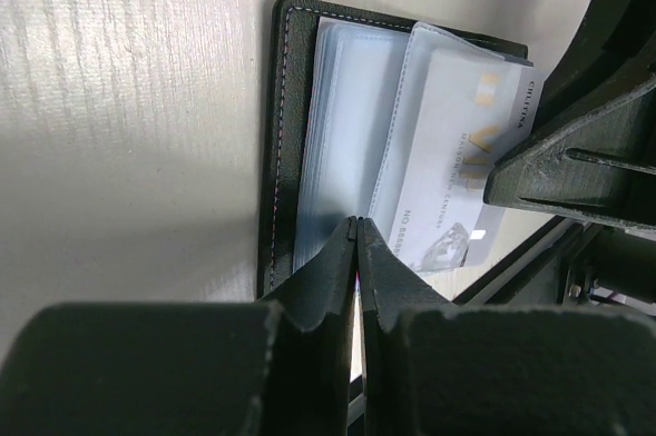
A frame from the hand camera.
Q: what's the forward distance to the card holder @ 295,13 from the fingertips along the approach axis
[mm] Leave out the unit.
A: 29
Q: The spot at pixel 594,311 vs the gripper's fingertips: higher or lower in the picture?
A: lower
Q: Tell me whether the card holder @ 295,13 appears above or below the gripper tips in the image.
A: above
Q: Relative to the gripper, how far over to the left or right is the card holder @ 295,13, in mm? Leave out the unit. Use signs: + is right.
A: -16
